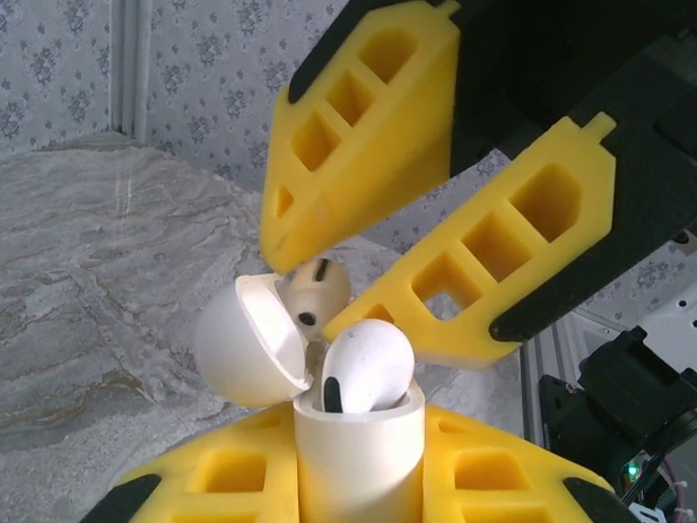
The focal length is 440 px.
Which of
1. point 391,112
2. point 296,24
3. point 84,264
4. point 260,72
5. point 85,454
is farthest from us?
point 260,72

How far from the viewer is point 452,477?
6.3 centimetres

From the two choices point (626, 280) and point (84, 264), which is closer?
point (84, 264)

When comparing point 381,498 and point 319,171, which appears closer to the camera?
point 381,498

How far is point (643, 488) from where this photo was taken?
0.409 meters

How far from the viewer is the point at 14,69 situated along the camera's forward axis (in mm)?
566

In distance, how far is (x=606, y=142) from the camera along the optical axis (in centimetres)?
7.3

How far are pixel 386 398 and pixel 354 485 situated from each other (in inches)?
0.53

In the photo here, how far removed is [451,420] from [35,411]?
35.6 cm

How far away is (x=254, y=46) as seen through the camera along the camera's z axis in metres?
0.686

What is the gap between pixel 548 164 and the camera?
0.076 meters

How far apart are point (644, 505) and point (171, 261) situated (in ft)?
1.781

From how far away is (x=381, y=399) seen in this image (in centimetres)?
6.8

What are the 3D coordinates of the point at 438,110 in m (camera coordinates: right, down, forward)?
(0.020, -0.033, 0.098)

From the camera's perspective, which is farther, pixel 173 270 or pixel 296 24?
pixel 296 24

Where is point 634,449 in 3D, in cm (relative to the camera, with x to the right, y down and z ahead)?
(24.2, 15.9, 37.2)

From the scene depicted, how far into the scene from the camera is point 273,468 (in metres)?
0.065

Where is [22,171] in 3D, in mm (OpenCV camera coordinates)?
(-417, -115, 558)

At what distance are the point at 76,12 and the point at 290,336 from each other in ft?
2.474

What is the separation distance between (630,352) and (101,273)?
49.4cm

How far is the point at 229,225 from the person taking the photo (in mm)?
604

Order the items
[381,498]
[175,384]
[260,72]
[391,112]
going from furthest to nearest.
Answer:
[260,72], [175,384], [391,112], [381,498]
